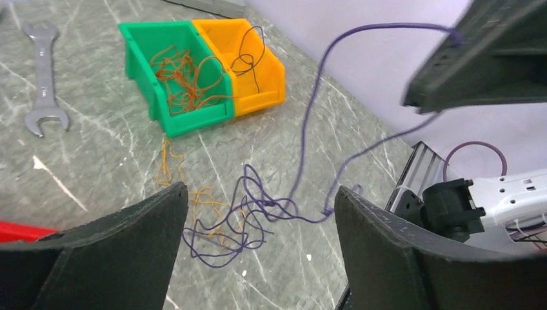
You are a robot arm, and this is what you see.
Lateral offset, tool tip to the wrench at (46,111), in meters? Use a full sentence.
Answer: For the fingers to line up with the wrench at (46,111), the hand should shift 0.303 m to the left.
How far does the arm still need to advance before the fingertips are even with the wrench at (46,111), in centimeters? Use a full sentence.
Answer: Moving straight along its axis, the tool tip reaches the level of the wrench at (46,111) after 20.0 cm.
